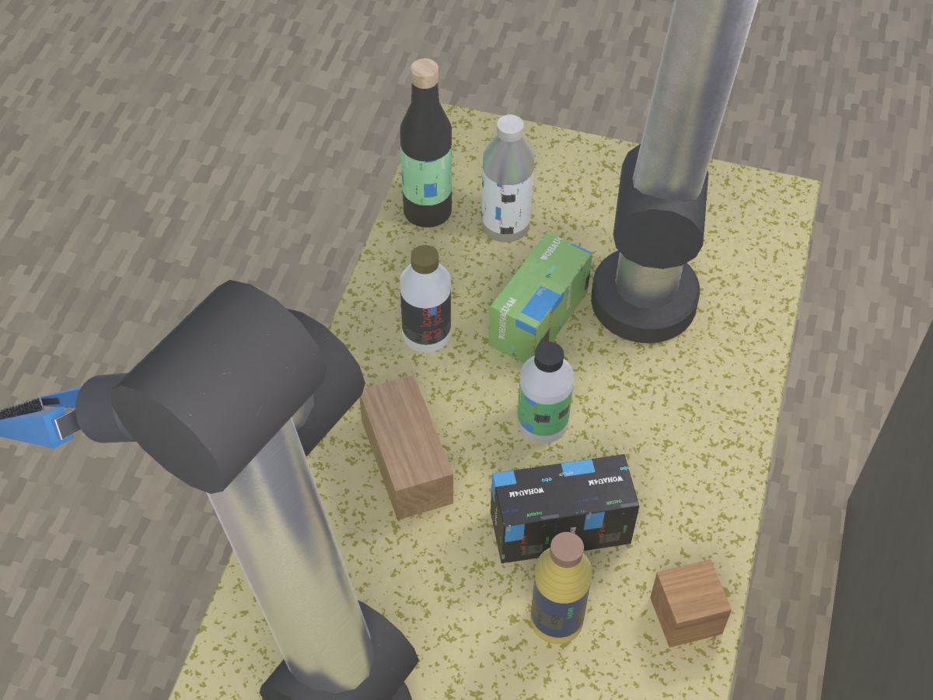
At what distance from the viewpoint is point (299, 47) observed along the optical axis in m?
2.92

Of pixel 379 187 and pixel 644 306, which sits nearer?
pixel 644 306

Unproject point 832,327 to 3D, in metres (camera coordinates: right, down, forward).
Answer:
(0.670, -0.041, 2.491)

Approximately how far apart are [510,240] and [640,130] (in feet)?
4.00

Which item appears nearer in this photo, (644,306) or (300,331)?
(300,331)

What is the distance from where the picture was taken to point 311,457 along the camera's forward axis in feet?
4.81

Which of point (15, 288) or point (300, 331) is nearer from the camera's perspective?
point (300, 331)

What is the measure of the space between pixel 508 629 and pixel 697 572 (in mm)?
195

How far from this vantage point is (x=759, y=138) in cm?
277.6

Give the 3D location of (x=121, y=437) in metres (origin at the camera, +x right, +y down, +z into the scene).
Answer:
(-0.287, 0.073, 1.132)

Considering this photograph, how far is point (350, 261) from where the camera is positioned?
2.57 meters

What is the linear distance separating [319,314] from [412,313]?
3.358 ft

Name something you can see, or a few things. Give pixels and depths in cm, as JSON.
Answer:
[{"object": "bottle", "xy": [507, 182], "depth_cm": 156.4}]

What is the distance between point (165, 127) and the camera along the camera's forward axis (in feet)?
9.12

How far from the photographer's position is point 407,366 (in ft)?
5.05

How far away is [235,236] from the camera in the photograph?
260.9 cm

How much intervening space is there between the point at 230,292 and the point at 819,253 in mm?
1903

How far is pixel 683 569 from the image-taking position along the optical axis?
133.0 centimetres
